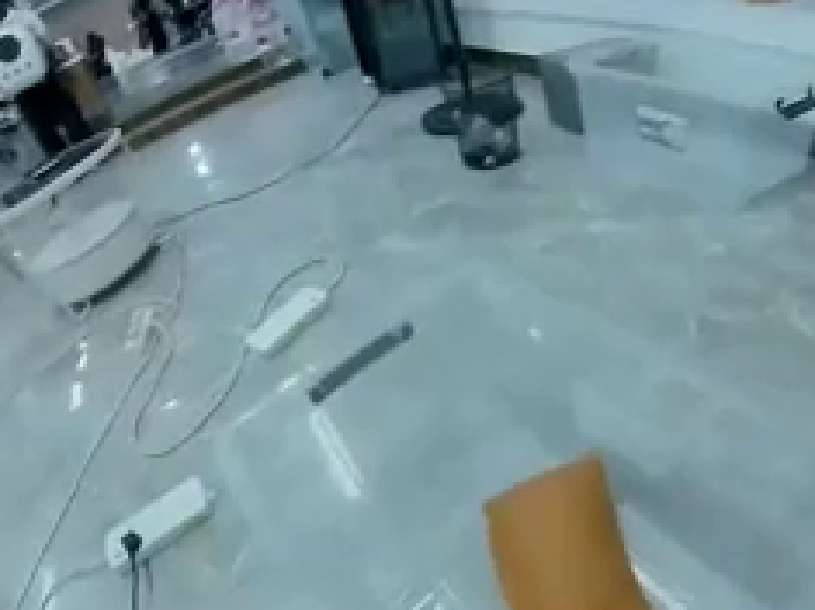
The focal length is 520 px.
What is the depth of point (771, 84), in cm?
123.4
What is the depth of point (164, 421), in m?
1.139
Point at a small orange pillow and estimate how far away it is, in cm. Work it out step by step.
Pixel: (553, 528)
Opposite edges: (507, 595), (625, 555)
Size in the image = sqrt((625 - 507)^2 + (595 - 555)^2) = 125 px
Physical size: about 15.5 cm
Distance from the camera = focal length * physical size / size in the image = 520 * 15.5 / 125 = 64.5 cm
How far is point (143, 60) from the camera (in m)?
4.814
